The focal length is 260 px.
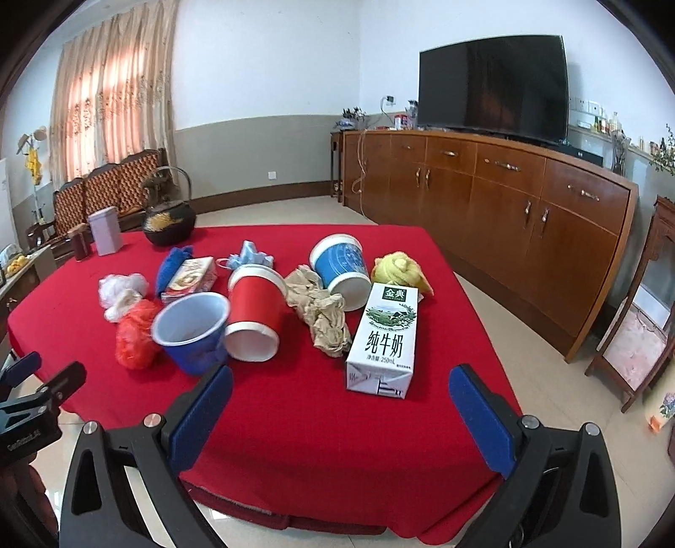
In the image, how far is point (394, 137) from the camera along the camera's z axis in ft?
4.960

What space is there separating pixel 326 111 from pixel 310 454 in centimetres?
304.7

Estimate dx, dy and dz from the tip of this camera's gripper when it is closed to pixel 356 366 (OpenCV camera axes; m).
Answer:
(0.011, 0.023, 0.070)

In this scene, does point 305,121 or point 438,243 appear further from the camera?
point 305,121

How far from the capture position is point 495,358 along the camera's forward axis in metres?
0.238

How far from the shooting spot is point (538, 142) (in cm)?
85.9

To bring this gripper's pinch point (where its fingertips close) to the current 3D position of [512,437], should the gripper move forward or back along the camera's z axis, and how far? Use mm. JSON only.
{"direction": "back", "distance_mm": 71}

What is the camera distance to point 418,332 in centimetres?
27.9

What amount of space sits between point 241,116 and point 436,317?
9.170ft

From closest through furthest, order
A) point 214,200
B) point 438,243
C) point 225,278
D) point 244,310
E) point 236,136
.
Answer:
point 244,310
point 225,278
point 438,243
point 236,136
point 214,200

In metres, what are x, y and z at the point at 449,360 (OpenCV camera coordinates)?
(0.111, 0.071, 0.242)

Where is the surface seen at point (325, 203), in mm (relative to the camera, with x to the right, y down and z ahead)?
(-166, -913, 2606)

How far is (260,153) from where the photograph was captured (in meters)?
2.372

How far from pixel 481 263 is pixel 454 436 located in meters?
1.197

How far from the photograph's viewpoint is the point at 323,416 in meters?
0.194

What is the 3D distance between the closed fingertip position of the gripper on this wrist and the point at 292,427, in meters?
0.099

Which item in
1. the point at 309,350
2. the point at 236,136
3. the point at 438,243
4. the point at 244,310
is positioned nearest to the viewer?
the point at 244,310

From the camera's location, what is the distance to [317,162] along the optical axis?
2.648m

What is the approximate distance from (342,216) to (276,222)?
1.877ft

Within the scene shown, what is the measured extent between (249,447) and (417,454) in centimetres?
13.0

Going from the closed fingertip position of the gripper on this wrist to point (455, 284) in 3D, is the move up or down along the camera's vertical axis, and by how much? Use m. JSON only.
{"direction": "up", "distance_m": 0.046}

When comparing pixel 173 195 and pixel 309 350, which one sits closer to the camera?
pixel 309 350

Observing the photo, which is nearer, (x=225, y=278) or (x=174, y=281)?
(x=174, y=281)

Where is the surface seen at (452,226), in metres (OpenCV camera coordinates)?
(0.604, -0.346, 1.288)

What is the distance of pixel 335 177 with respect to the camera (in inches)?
105.74

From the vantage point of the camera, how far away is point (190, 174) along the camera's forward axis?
218.6cm
